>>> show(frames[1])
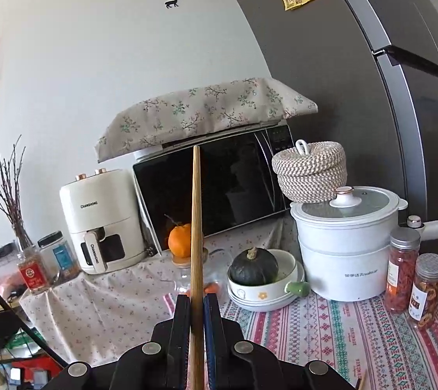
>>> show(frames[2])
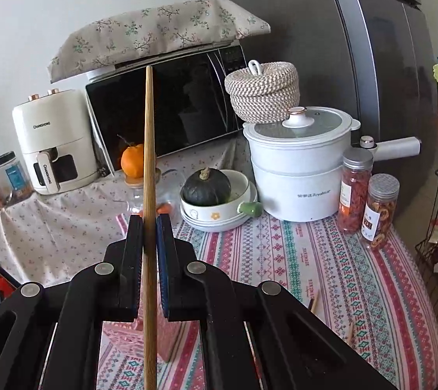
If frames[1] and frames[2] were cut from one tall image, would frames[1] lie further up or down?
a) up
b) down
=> a
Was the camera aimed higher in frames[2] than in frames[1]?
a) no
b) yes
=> a
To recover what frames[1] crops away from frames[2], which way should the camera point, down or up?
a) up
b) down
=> b
